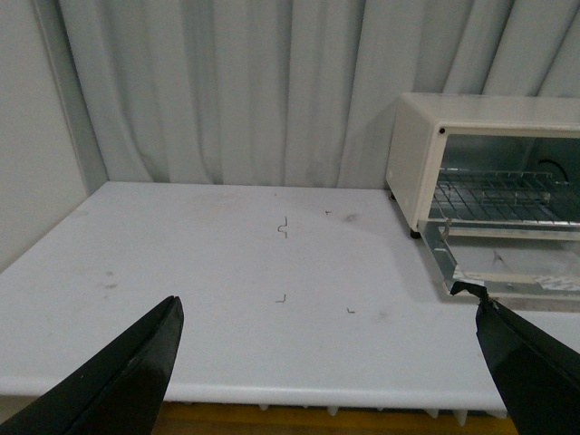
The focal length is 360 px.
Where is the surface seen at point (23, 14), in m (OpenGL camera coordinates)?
(-0.385, 0.300, -0.519)

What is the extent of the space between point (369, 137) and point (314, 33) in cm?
20.1

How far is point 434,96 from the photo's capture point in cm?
59.5

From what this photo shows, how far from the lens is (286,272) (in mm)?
512

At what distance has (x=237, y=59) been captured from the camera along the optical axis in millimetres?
597

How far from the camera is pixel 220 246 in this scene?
0.561 meters

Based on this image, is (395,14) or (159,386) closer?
(159,386)

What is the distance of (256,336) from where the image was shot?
0.409 metres

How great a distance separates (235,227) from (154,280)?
167mm

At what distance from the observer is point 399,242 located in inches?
22.95

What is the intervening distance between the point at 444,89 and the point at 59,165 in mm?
669

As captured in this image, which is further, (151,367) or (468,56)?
(468,56)

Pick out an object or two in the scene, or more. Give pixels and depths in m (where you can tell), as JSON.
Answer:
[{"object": "oven", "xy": [413, 153], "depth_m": 0.541}, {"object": "pale wall", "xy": [35, 135]}]

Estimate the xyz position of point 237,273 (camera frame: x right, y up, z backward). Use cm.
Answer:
(-7.3, -7.1, -50.8)

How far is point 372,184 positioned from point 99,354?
0.680 meters

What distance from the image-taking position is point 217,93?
63.3 centimetres

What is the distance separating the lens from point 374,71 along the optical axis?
1.965 ft
